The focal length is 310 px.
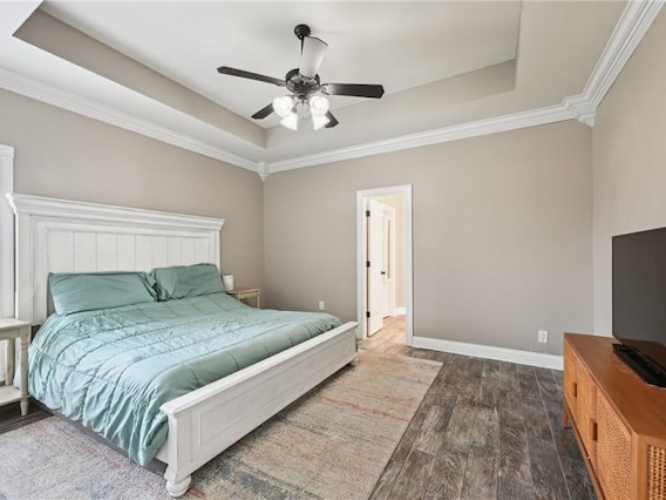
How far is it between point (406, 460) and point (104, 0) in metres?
3.59

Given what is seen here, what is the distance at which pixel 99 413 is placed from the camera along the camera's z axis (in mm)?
1818

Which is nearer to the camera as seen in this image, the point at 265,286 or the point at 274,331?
the point at 274,331

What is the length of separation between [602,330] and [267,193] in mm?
4573

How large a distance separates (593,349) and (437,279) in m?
2.06

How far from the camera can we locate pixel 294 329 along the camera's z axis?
2.69 m

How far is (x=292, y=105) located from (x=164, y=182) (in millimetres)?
2190

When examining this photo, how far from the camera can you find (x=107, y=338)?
223cm

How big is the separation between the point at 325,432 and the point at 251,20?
3.05m

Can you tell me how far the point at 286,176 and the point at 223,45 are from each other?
7.92ft

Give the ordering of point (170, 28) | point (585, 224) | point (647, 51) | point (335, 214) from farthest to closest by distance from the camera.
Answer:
point (335, 214) → point (585, 224) → point (170, 28) → point (647, 51)

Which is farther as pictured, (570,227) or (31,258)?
(570,227)

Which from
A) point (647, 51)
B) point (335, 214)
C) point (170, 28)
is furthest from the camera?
point (335, 214)

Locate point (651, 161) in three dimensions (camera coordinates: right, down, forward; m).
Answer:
(1.92, -0.54, 1.90)

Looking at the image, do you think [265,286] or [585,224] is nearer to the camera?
[585,224]

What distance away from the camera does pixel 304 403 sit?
8.36ft

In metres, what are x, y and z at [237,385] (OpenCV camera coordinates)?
(-0.58, 0.82, 1.91)

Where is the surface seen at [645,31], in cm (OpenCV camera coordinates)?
(191, -134, 193)

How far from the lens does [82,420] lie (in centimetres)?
194

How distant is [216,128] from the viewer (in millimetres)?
3743

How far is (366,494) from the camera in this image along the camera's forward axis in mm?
1596

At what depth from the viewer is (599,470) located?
136 cm
